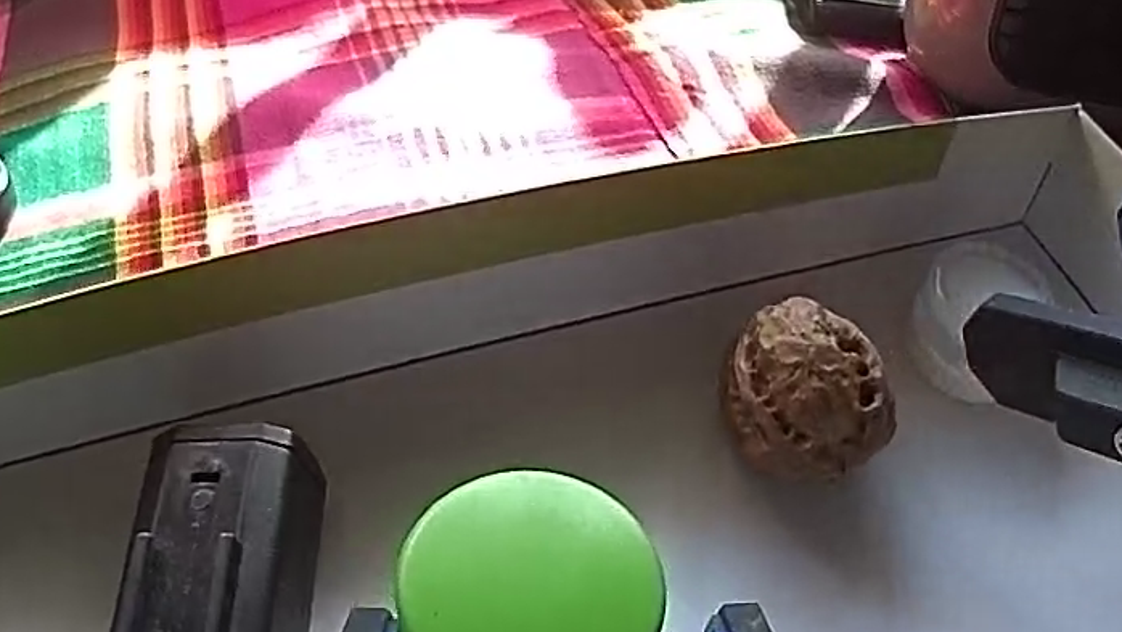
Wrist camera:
> Suppose a pointer is wrongly resting on the walnut instead of the green lid. To fix it, should it slide left or right in the picture?
left
> If a vertical line is drawn on the image halfway between the green lid and the walnut, is the walnut to its left or right?
right
> Which of the green lid or the walnut leaves more empty space between itself and the bottom of the image?
the walnut
